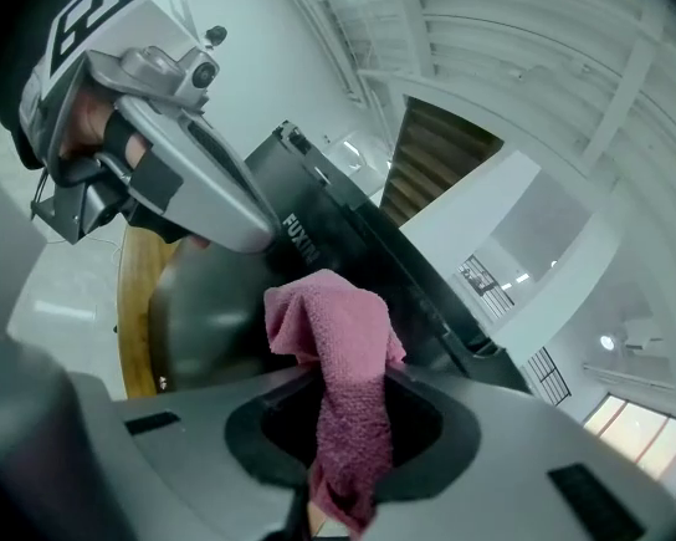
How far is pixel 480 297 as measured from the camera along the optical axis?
519.5 centimetres

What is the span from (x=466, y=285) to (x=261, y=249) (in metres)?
6.966

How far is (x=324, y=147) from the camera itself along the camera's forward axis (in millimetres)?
3225

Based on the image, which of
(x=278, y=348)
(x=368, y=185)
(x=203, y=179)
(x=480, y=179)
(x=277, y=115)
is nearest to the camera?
(x=203, y=179)

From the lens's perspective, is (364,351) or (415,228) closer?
(364,351)

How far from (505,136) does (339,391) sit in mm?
2009

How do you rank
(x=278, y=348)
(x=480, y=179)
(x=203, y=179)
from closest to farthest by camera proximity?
(x=203, y=179) < (x=278, y=348) < (x=480, y=179)

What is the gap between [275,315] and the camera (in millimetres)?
116

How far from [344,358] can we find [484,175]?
1.676 meters

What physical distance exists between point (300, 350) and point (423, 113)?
2715 millimetres

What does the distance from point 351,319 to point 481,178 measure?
5.357ft

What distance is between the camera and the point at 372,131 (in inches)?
126.65

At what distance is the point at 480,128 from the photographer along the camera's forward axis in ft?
4.248

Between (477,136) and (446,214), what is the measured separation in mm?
1076

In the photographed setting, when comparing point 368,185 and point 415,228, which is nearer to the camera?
point 415,228

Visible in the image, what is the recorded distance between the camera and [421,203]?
2.465 m

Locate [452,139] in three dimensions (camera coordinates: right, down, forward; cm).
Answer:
(128.7, -150.1, 165.5)

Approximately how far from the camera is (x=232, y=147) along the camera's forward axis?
8.106 ft

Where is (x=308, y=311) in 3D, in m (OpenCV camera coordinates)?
(-0.016, 0.023, 0.103)

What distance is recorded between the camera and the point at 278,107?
7.584 feet

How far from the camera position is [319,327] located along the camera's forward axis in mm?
97

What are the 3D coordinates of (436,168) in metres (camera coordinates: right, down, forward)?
(1.229, -1.294, 2.005)

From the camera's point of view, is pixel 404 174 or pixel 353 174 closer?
pixel 404 174
